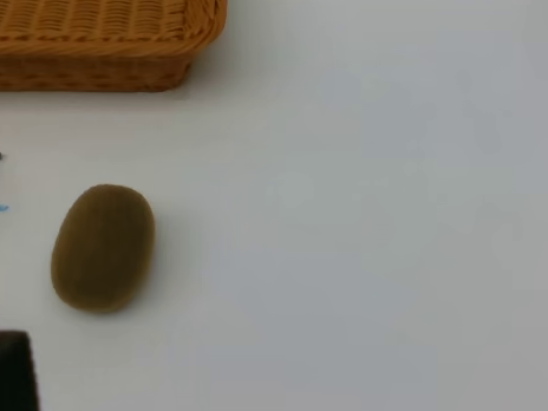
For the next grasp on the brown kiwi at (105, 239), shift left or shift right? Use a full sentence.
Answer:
Relative to my fingers, the brown kiwi at (105, 239) is on my left.
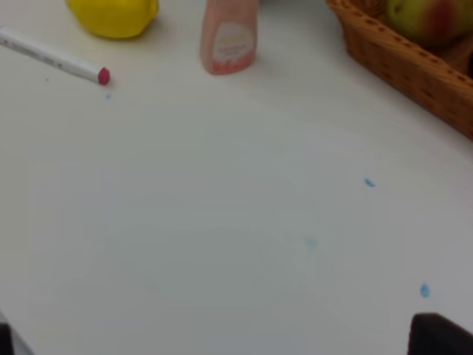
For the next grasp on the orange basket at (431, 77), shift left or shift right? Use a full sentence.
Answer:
Relative to my fingers, the orange basket at (431, 77) is on my right.
